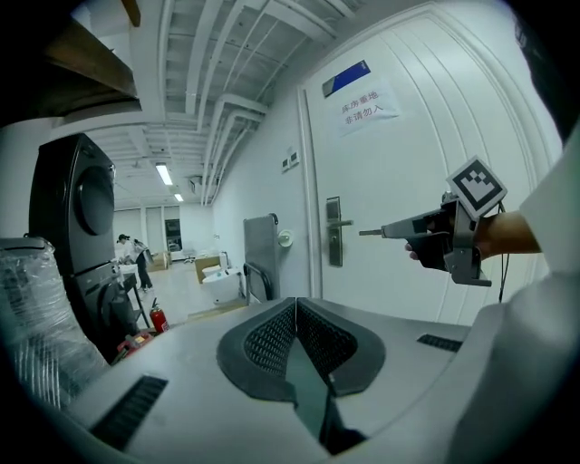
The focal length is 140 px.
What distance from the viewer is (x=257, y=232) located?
1025mm

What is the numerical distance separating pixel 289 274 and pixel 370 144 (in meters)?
0.97

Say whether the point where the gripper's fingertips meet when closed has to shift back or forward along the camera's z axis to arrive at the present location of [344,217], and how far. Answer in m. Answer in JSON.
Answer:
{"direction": "forward", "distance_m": 0.494}

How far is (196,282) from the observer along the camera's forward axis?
2.89 meters

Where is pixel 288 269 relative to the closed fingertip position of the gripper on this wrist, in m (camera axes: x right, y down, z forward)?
(-0.044, 0.247, 0.947)

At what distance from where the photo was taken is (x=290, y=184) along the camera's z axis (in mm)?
943

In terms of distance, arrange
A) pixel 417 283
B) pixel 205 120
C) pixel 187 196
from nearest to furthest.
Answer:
pixel 417 283 → pixel 205 120 → pixel 187 196

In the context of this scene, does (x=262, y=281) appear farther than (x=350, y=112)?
Yes

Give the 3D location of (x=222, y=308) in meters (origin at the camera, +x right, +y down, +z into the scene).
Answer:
(-1.124, 1.225, 1.868)

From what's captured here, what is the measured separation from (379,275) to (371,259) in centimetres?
7.6

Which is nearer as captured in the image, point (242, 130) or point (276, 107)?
point (276, 107)

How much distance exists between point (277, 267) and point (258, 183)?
937 mm

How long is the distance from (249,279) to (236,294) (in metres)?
1.47

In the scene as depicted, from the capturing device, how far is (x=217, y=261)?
3.02 m

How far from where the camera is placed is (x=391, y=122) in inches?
14.77

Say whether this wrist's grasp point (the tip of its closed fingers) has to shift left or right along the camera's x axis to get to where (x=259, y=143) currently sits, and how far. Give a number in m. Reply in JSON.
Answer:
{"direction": "left", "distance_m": 0.369}

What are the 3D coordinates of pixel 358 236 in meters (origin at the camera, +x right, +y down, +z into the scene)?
(0.281, 0.023, 0.559)

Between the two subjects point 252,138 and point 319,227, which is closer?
point 319,227

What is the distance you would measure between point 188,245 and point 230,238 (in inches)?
106.15

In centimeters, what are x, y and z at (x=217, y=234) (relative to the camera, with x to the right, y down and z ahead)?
(-239.1, 8.4, 403.0)

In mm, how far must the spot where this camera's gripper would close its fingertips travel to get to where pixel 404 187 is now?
526

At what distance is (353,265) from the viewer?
0.59 meters

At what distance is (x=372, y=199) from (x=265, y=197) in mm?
972

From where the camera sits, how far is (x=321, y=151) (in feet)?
2.18

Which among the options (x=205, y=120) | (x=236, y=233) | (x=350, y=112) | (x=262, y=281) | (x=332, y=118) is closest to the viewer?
(x=350, y=112)

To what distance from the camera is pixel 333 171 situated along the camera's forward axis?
0.62 m

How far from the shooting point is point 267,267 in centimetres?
92.6
